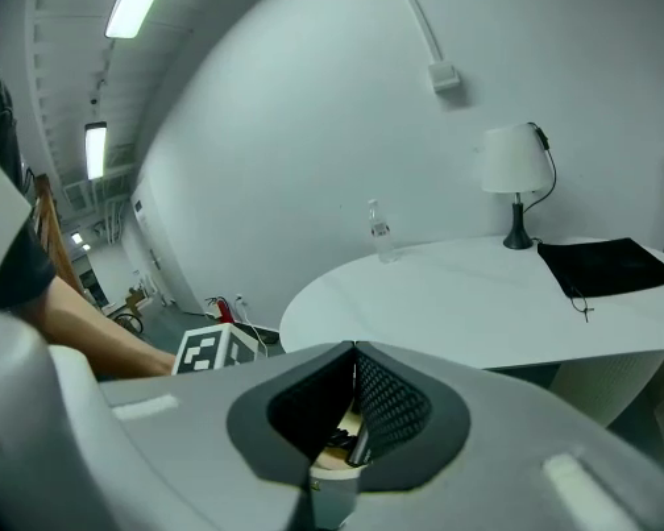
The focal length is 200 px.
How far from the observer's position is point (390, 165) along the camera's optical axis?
63.2 cm

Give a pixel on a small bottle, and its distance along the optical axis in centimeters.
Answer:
(380, 231), 62.8 centimeters

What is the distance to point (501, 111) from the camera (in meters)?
0.371

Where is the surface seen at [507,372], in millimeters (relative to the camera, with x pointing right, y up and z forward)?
(257, -170, 218)

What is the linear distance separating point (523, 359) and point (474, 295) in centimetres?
18.5

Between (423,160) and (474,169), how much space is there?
17.4 cm

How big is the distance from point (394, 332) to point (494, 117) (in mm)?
686

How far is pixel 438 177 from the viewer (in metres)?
0.572

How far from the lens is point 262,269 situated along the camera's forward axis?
131.3 cm

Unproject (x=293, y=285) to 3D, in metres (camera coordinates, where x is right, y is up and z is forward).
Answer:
(-0.237, -0.121, 1.227)

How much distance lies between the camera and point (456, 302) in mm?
385

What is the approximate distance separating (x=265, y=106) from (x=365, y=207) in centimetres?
67.4

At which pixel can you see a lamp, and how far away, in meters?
(515,162), 0.316 meters

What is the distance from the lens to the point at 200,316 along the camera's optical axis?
8.944 feet

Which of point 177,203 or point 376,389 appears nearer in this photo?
point 376,389

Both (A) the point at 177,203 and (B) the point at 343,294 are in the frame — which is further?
(A) the point at 177,203

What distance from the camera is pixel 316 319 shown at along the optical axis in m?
0.523

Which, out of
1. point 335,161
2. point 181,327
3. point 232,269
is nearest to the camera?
point 335,161

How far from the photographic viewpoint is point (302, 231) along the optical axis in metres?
0.984
